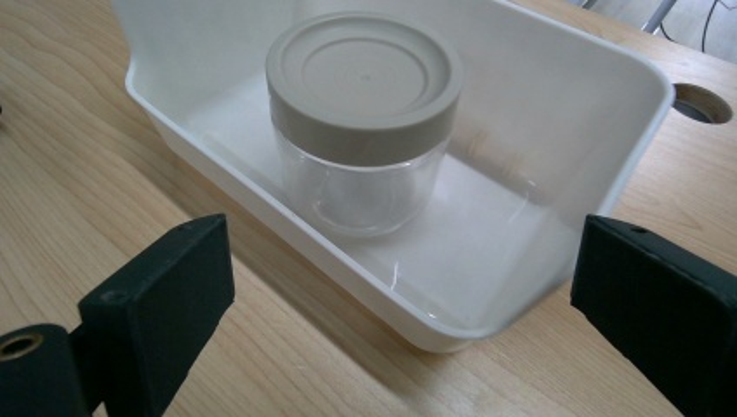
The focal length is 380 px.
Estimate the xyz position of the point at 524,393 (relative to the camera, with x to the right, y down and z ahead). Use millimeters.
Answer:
(69, 82, 167)

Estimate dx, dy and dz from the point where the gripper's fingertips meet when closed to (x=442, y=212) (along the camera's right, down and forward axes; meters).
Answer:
(0.034, -0.004, 0.106)

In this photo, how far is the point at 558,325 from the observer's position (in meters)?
0.186

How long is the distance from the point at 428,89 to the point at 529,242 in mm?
111

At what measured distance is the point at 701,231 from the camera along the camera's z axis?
0.736ft

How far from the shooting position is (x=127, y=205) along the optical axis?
0.212 meters

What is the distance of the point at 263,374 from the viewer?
16.6 cm

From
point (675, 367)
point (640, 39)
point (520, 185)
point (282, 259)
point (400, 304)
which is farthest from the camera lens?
point (640, 39)

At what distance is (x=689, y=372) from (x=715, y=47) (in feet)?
7.022

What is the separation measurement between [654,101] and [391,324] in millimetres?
144

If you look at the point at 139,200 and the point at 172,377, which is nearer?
the point at 172,377

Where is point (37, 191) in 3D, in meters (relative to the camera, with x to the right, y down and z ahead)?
(-0.190, -0.009, 0.215)

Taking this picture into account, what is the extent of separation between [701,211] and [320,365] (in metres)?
0.248

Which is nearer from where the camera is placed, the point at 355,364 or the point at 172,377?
the point at 172,377

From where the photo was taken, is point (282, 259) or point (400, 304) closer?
point (400, 304)

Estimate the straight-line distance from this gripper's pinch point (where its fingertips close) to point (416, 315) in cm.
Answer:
3.7

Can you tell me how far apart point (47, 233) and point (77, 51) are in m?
0.173

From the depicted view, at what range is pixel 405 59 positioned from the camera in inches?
6.37

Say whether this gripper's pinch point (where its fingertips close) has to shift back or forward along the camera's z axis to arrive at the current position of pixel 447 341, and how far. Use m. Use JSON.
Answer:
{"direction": "forward", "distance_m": 0.025}

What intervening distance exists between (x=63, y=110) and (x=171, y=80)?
0.312 ft

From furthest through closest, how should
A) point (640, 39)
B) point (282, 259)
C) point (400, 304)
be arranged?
point (640, 39), point (282, 259), point (400, 304)

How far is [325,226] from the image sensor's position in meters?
0.197

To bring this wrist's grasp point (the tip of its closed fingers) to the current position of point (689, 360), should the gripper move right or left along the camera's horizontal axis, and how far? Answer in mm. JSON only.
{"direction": "right", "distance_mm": 47}

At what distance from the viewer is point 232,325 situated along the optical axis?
0.177m

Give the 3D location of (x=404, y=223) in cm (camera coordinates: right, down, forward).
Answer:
(2.0, 0.8, 20.8)

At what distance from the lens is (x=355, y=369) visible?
0.169 m

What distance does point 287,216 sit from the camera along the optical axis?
0.152 m
